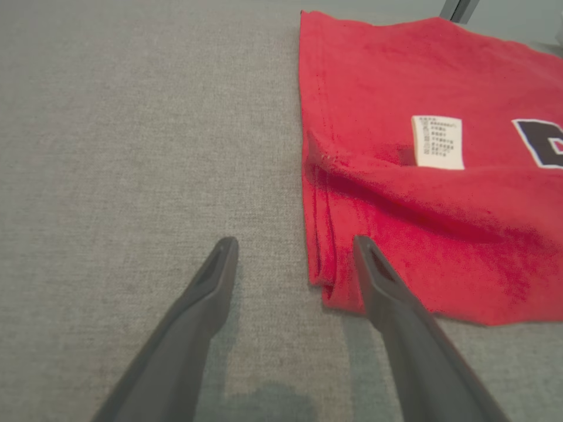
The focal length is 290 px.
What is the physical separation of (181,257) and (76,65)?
16.6cm

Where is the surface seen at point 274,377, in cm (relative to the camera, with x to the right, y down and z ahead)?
(-0.3, 6.2, 10.4)

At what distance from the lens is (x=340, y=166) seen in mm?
132

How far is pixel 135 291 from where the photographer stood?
0.117 m

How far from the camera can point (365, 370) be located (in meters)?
0.105

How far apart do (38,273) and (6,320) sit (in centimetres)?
2.0

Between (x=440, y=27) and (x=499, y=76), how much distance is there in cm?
6.1

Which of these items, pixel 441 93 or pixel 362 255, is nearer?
pixel 362 255

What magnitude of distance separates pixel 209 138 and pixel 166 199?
4.4 cm

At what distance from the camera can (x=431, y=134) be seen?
13.9 cm

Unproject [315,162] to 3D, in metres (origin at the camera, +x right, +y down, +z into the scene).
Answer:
(0.018, -0.024, 0.145)

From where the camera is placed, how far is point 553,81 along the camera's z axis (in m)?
0.206

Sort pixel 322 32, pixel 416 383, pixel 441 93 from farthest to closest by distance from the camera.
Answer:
pixel 322 32 → pixel 441 93 → pixel 416 383

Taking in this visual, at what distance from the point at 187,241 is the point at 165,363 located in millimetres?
74

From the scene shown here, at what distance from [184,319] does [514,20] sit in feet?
2.691

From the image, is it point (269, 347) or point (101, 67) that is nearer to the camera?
point (269, 347)

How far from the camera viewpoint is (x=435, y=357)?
0.198 ft

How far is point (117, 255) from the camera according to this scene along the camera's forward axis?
124 millimetres

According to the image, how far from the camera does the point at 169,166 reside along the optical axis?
15.2 cm

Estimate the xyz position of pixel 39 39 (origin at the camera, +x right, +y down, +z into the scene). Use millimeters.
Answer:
(-178, -126, 218)

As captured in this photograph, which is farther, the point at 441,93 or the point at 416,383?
the point at 441,93

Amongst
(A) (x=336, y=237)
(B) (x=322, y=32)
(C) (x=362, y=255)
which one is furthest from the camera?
(B) (x=322, y=32)

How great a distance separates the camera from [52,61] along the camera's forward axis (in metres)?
0.200
